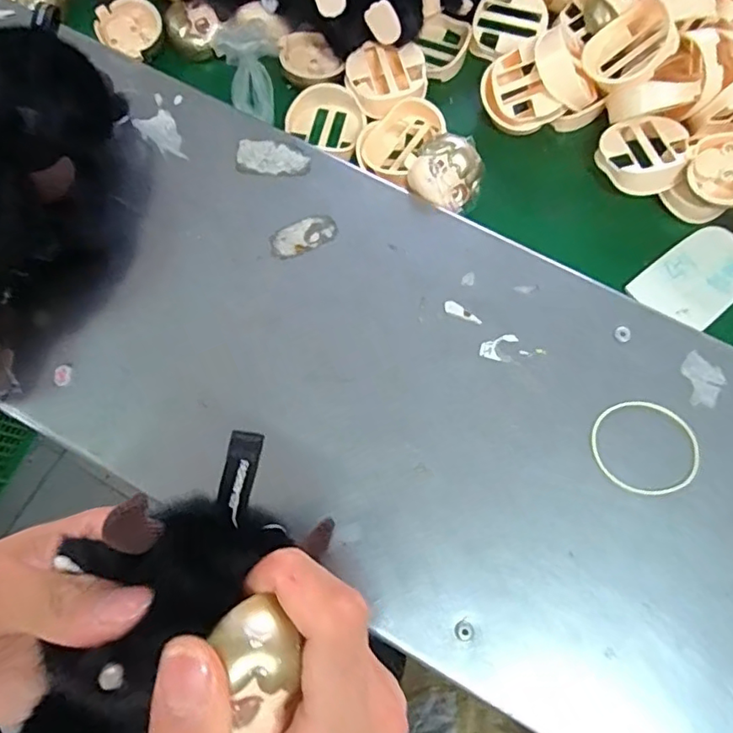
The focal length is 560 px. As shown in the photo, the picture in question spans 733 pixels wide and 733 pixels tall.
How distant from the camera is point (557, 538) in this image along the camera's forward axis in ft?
0.997

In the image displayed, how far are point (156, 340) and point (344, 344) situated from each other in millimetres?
113

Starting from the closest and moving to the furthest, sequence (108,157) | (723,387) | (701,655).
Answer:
(701,655)
(723,387)
(108,157)

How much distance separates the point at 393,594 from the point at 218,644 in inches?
5.72

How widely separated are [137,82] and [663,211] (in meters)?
0.370

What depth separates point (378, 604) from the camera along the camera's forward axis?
295mm

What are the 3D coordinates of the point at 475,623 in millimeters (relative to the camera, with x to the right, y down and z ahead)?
(57, 134, 292)

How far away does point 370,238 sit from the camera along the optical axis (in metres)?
0.353

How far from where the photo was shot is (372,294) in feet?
1.120

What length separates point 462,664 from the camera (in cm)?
28.5

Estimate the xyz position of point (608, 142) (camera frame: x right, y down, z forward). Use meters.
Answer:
(0.163, -0.151, 0.379)

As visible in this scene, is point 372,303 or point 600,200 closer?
point 372,303

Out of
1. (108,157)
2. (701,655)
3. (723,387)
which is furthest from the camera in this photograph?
(108,157)

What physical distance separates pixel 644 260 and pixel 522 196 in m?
0.091

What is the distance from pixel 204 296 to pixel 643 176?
0.950 ft

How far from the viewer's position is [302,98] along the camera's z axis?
40.7cm

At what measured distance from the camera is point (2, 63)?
1.035ft

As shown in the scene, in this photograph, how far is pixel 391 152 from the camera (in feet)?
1.313

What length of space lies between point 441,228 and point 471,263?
3.1cm

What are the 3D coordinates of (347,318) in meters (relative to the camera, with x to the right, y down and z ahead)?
(-0.011, -0.028, 0.336)

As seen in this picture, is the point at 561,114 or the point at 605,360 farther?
the point at 561,114

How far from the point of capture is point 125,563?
189mm

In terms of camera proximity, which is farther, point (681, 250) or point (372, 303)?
point (681, 250)
